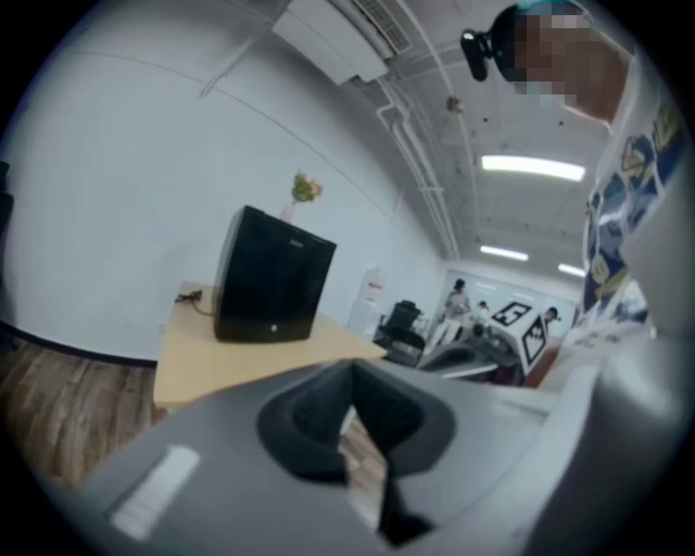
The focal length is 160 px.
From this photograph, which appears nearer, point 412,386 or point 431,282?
point 412,386

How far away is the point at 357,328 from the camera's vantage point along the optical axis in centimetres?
209.8

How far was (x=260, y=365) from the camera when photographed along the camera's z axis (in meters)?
0.46

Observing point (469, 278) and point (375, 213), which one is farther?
point (469, 278)

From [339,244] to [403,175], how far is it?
1.87 metres

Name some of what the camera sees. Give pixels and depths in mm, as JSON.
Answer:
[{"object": "fridge", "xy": [273, 277], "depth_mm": 563}]

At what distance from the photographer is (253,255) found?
0.50m

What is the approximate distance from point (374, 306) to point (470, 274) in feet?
14.26

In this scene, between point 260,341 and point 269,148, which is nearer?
point 260,341

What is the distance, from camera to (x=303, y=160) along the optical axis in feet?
4.15

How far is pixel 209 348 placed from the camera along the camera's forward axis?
1.379 feet

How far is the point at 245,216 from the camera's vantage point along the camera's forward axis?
0.45 m

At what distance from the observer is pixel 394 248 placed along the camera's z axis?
271.5cm

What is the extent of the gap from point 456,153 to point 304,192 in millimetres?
3196

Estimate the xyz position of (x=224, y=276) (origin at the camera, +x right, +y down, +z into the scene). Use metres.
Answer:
(-0.408, -0.007, 0.458)

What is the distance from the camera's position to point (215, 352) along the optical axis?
0.42m

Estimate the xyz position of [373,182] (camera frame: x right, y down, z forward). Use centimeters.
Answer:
(31.7, -128.1, 199.3)

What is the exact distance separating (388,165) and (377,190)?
53.0cm
